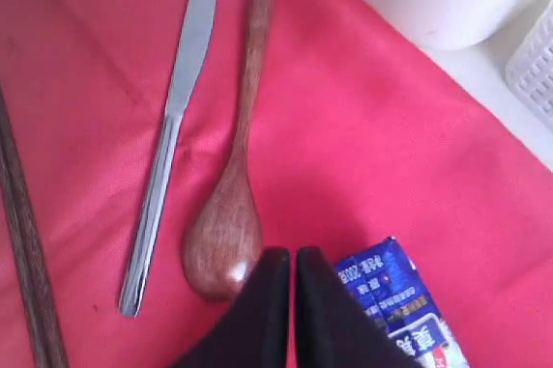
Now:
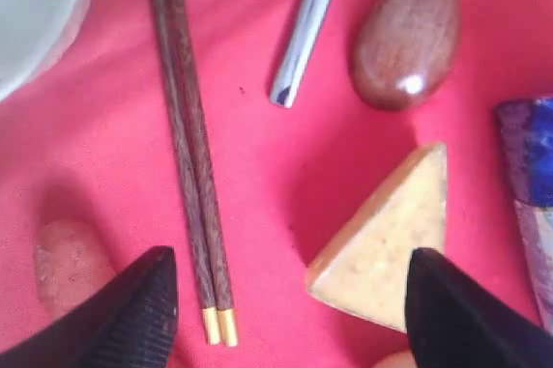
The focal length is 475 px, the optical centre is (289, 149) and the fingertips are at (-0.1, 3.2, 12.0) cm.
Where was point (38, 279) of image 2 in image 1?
out of view
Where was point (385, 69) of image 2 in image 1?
[207, 267]
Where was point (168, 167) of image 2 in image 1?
out of view
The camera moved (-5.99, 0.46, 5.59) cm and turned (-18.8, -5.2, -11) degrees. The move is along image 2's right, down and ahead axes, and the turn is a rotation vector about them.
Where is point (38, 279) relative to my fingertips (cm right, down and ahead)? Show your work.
In image 1: out of view, so can't triangulate
Depth by eye: about 18.6 cm
Right of the camera = (x - centre x) * depth / focal length = (38 - 289) * 18.6 / 475 = -9.8 cm
Down from the camera = (y - centre y) * depth / focal length = (279 - 149) * 18.6 / 475 = 5.1 cm
From the fingertips = (right, down, depth) - fingertips = (-9.8, 5.1, 18.6) - (-0.1, 3.2, 12.0) = (-9.7, 1.9, 6.6) cm
Would the fingertips close on that exact spot? no
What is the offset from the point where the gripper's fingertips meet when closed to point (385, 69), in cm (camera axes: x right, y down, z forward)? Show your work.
In image 1: (207, 267)
Lens distortion: small
Without the rotation = (207, 267) rotated by (18.8, 5.2, 11) degrees = (247, 96)
Disparity in x = 247 - 385 = -138 px
Pixels from centre = 247 - 289 = -42 px
Depth = (focal length * move right - pixels from centre * move ahead) / disparity = (475 * (-5.99) - (-42) * 5.59) / (-138) = (-2845.25 - (-234.78)) / (-138) = -2610.47 / (-138) = 18.9 cm
Right of the camera = (x - centre x) * depth / focal length = (385 - 289) * 18.9 / 475 = 3.8 cm
Down from the camera = (y - centre y) * depth / focal length = (69 - 149) * 18.9 / 475 = -3.2 cm
From the fingertips = (right, down, depth) - fingertips = (3.8, -3.2, 18.9) - (-0.1, 3.2, 12.0) = (3.9, -6.4, 6.9) cm
Would the fingertips close on that exact spot? no
